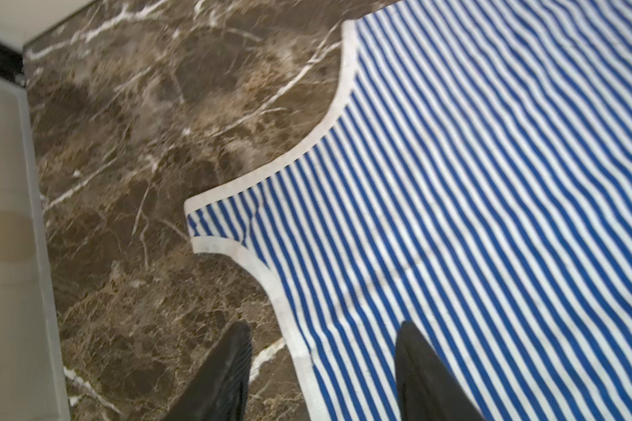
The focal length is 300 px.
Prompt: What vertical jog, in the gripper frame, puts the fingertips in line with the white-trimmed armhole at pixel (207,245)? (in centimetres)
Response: down by 7.9

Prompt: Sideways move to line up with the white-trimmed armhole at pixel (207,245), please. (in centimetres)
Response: left by 9.7

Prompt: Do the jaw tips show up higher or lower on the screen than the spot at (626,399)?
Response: higher

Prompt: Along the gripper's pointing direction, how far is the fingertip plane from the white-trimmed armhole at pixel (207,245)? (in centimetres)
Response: 13.4

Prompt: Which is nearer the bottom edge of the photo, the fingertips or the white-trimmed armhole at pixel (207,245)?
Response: the fingertips

